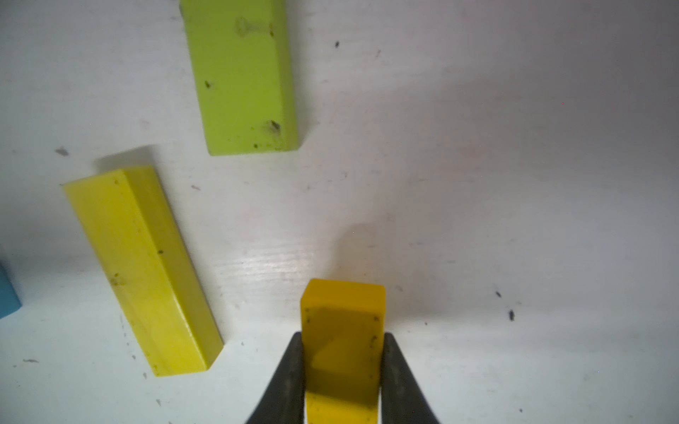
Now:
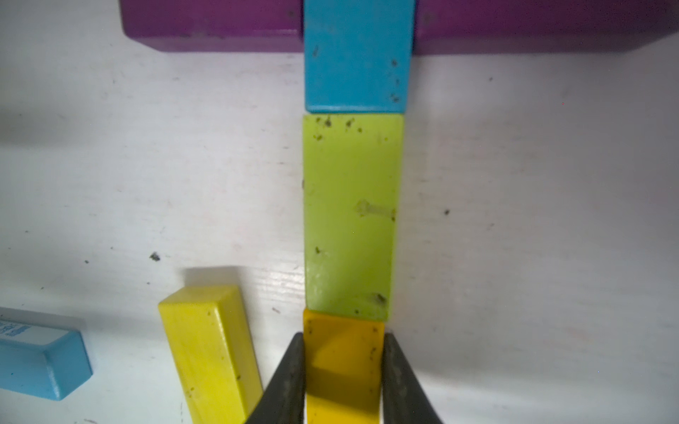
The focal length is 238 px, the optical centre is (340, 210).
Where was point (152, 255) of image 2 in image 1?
[59, 150]
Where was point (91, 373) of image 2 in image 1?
[20, 304]
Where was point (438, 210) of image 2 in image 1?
[329, 44]
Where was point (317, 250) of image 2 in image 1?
[207, 85]
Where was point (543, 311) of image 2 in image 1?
[438, 134]
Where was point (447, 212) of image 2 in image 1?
[337, 44]
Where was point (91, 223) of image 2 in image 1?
out of view
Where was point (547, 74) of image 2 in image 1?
out of view
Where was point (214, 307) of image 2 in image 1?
[122, 175]
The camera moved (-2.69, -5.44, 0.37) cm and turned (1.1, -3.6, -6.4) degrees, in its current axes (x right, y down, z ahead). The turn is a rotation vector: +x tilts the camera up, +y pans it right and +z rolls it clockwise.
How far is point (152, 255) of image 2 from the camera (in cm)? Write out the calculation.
Match in image 1: (59, 150)
Lens distortion: small
Without the rotation = (59, 150) rotated by (-1.1, 3.6, 6.4) degrees = (101, 131)
Shift in y = 131 - 255 = -124 px
Pixels from centre = 131 - 210 = -79 px
Depth = (focal length * move down - pixels from centre * move ahead) / shift = (238 * (-5.44) - (-79) * 0.37) / (-124) = (-1294.72 - (-29.23)) / (-124) = -1265.49 / (-124) = 10.2 cm
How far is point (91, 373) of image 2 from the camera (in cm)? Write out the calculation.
Match in image 1: (20, 304)
Lens distortion: small, but non-square pixels can throw off triangulation
Estimated depth ~ 13.3 cm
